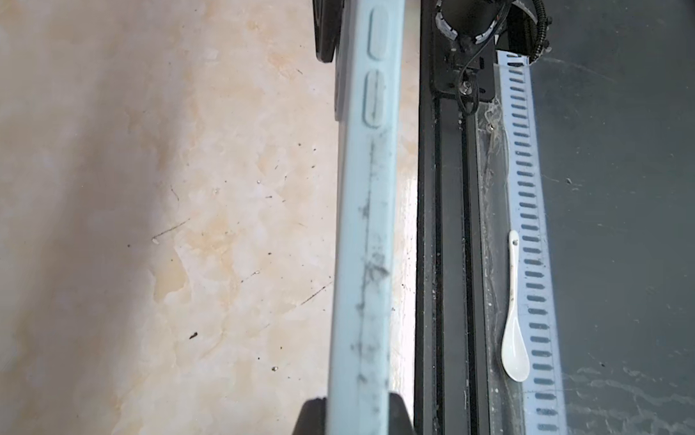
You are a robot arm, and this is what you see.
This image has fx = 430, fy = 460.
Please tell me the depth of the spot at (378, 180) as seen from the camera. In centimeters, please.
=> Somewhere near 8.3 cm.
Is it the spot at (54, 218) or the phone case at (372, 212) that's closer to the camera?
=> The phone case at (372, 212), it seems.
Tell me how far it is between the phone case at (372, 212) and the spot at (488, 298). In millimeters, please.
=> Roughly 352 mm in a straight line.
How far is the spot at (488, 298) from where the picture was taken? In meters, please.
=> 0.404 m, roughly.
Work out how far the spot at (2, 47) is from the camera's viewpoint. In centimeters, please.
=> Maybe 40.4 cm.
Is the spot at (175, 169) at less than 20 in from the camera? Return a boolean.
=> True
